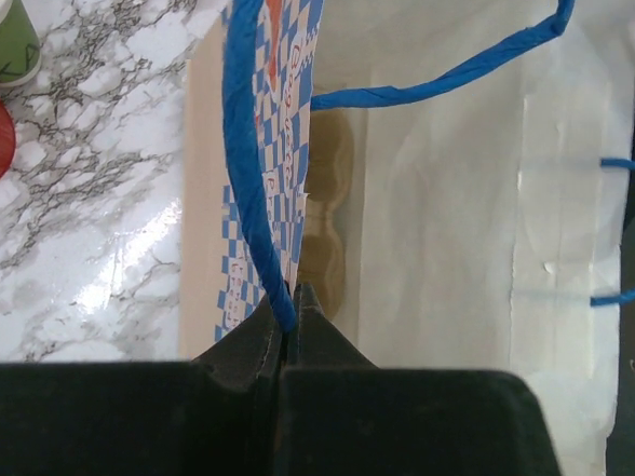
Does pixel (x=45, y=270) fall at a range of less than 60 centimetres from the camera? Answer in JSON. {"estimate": true}
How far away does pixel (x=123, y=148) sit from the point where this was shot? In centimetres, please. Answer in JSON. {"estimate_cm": 39.2}
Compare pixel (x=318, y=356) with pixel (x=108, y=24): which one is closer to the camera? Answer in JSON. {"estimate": "pixel (x=318, y=356)"}
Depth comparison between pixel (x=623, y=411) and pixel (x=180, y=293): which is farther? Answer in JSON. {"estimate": "pixel (x=623, y=411)"}
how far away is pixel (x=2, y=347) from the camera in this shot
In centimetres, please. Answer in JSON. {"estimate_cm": 36.9}
